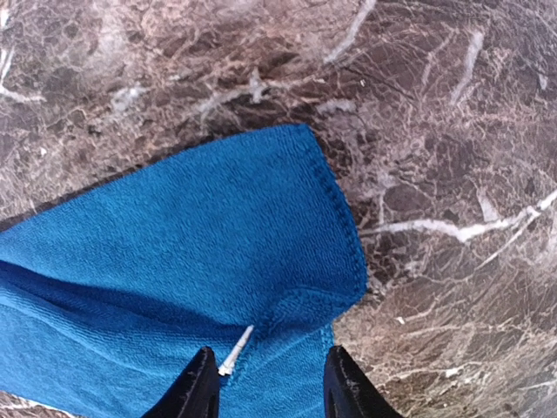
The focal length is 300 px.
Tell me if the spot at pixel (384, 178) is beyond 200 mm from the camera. No.
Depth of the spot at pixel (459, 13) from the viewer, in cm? It's roughly 9 cm from the lens.
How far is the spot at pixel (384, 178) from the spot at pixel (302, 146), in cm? They're about 4 cm apart.
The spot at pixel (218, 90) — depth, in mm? I'd estimate 110 mm.
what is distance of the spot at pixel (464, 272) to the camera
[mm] It's roughly 119 mm from the lens.
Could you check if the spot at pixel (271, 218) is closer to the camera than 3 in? No.
